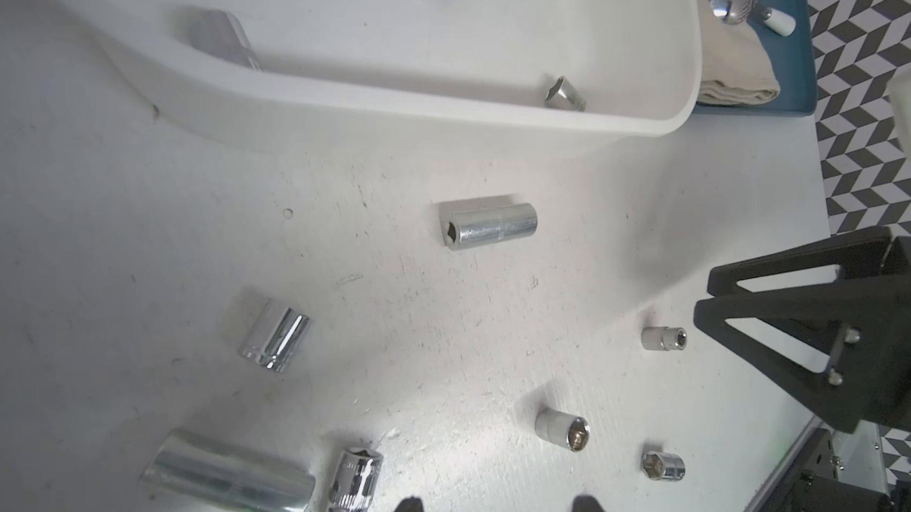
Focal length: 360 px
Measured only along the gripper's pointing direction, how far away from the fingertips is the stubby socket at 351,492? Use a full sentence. Looking down the gripper's axis, the fingertips are behind the stubby socket at 351,492 by 2.7 cm.
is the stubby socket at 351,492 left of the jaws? Yes.
